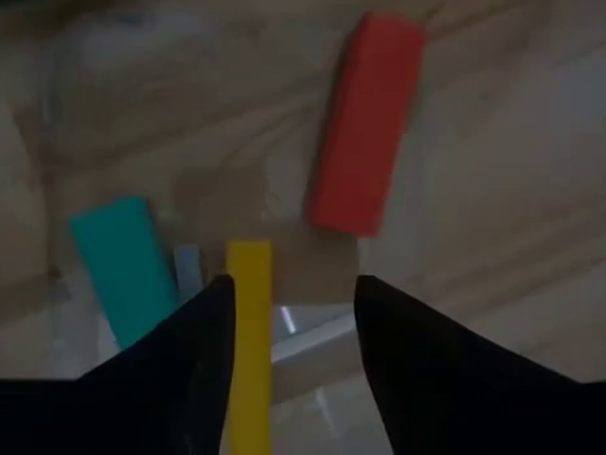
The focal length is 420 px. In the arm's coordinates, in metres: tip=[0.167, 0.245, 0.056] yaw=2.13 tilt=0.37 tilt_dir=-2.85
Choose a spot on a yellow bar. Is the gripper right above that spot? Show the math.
Yellow bar: pixel (249, 338)
Spot straight below the gripper: (274, 275)
Error right in the picture ≈ -0.013 m
Error up in the picture ≈ -0.017 m
Picture right, in the arm's axes = (cos(yaw), sin(yaw)) = (cos(2.13), sin(2.13)) = (-0.531, 0.848)
Picture up, in the arm's axes = (-sin(yaw), cos(yaw)) = (-0.848, -0.531)
Move = error right × picture right + error up × picture up = -0.013 × (-0.531, 0.848) + (-0.017) × (-0.848, -0.531) = (0.021, -0.002) m
New position = tip + move = (0.167, 0.245) + (0.021, -0.002) = (0.188, 0.243) m
Distance to move = √(0.021² + (-0.002)²) = 0.021 m
Lined up (within 0.02 m)? 0.021 ≥ 0.02, so no
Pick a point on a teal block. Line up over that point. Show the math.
Teal block: pixel (122, 270)
Spot straight below the gripper: (274, 275)
Error right in the picture ≈ -0.055 m
Error up in the picture ≈ 0.004 m
Picture right, in the arm's axes = (cos(yaw), sin(yaw)) = (cos(2.13), sin(2.13)) = (-0.531, 0.848)
Picture up, in the arm's axes = (-sin(yaw), cos(yaw)) = (-0.848, -0.531)
Move = error right × picture right + error up × picture up = -0.055 × (-0.531, 0.848) + 0.004 × (-0.848, -0.531) = (0.026, -0.049) m
New position = tip + move = (0.167, 0.245) + (0.026, -0.049) = (0.193, 0.196) m
Distance to move = √(0.026² + (-0.049)²) = 0.055 m
Lined up to begin with (within 0.02 m)? 0.055 ≥ 0.02, so no
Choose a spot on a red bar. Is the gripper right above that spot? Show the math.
Red bar: pixel (367, 125)
Spot straight below the gripper: (274, 275)
Error right in the picture ≈ 0.030 m
Error up in the picture ≈ 0.056 m
Picture right, in the arm's axes = (cos(yaw), sin(yaw)) = (cos(2.13), sin(2.13)) = (-0.531, 0.848)
Picture up, in the arm's axes = (-sin(yaw), cos(yaw)) = (-0.848, -0.531)
Move = error right × picture right + error up × picture up = 0.030 × (-0.531, 0.848) + 0.056 × (-0.848, -0.531) = (-0.063, -0.004) m
New position = tip + move = (0.167, 0.245) + (-0.063, -0.004) = (0.104, 0.241) m
Distance to move = √((-0.063)² + (-0.004)²) = 0.063 m
Lined up (within 0.02 m)? 0.063 ≥ 0.02, so no
